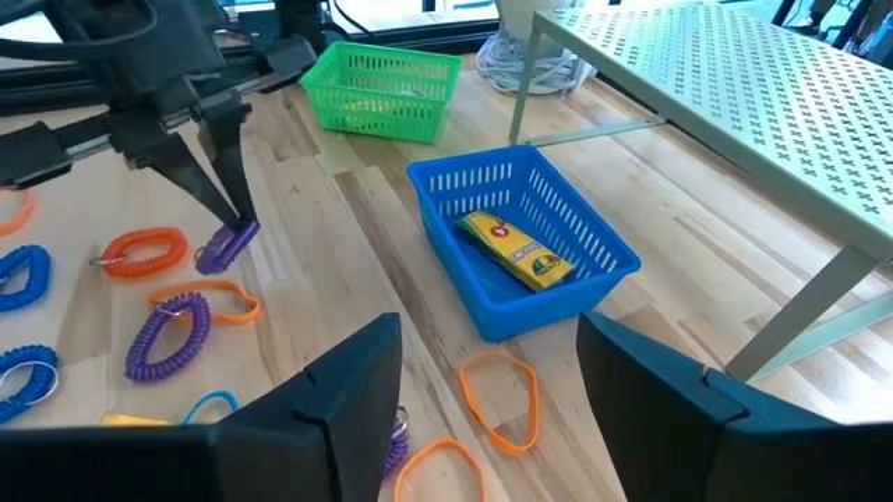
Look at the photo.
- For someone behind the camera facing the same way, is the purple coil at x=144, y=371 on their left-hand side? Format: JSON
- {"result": "yes"}
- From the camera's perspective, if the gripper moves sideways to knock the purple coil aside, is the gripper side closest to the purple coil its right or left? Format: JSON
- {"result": "left"}
